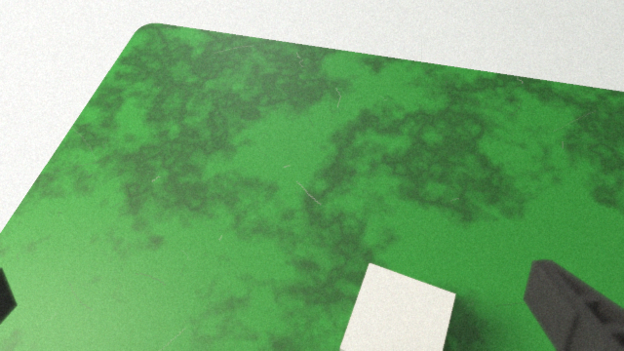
The spot at pixel (77,334) is more remote from the camera than the block @ (398,314) by 4 centimetres.
The estimated depth of the spot at pixel (373,152) from the camera is 24 centimetres.
The distance from the camera to the spot at pixel (525,181) comes out to 23 centimetres.
Depth comparison of the spot at pixel (334,97) and the spot at pixel (520,324): the farther is the spot at pixel (334,97).
The range from the camera to the spot at pixel (577,48) is 28 centimetres.
